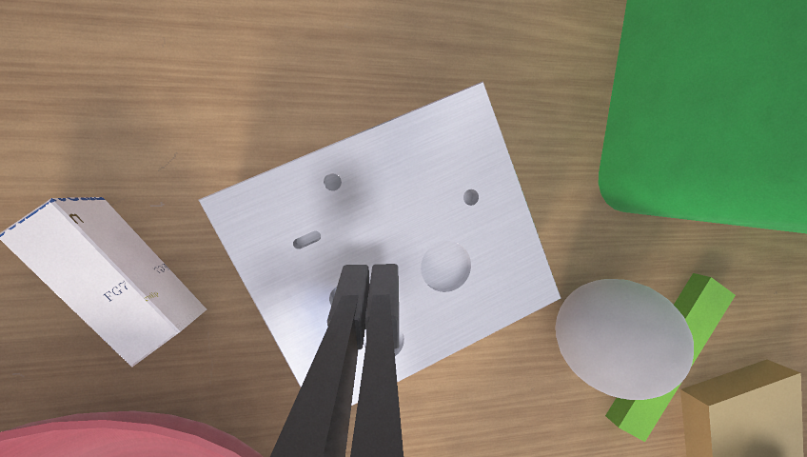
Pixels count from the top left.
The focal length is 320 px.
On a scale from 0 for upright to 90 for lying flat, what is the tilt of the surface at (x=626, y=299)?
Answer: 26°
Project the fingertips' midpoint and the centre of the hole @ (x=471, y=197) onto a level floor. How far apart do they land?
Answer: 2 inches
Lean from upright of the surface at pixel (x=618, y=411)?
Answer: 0°
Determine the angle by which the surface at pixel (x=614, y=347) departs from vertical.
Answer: 40°
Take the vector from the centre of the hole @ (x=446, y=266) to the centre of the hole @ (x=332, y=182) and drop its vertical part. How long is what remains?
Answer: 2 inches
